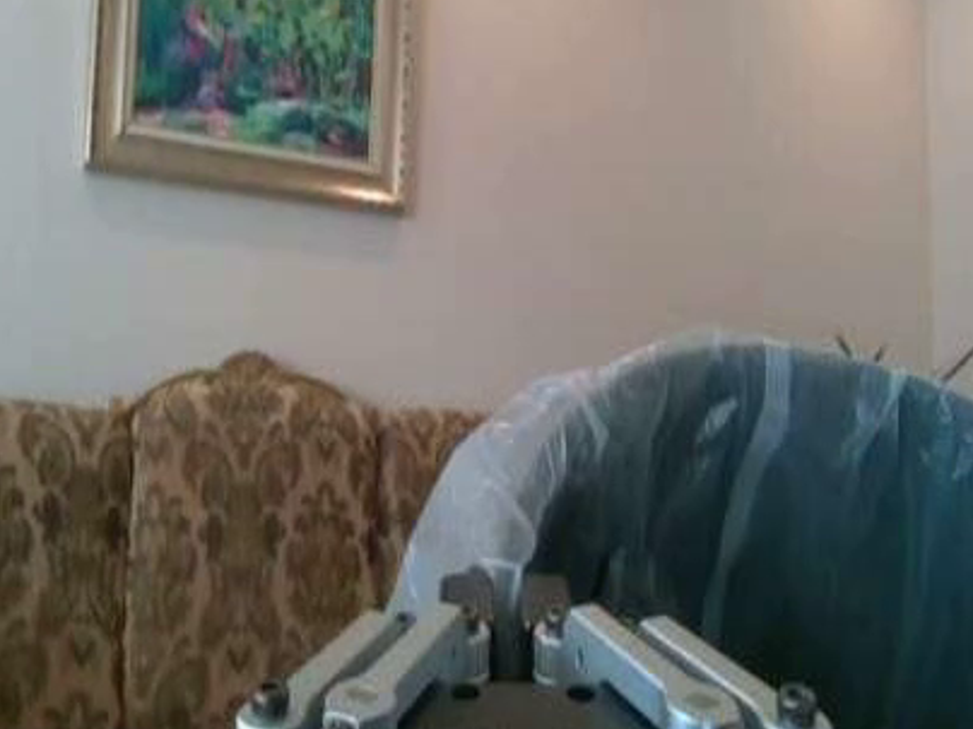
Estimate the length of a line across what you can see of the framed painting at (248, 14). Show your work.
Physical size: about 80.2 cm
Edge pixels: (97, 5), (417, 24)
Apparent size = sqrt((417 - 97)^2 + (24 - 5)^2) = 321 px
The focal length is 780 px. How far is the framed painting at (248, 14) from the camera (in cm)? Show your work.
Distance from the camera = focal length * physical size / apparent size = 780 * 80.2 / 321 = 194.9 cm
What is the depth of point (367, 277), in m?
2.096
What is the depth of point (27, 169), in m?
1.776
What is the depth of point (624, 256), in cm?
243.6
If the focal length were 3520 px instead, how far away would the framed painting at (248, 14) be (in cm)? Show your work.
Distance from the camera = focal length * physical size / apparent size = 3520 * 80.2 / 321 = 879.5 cm
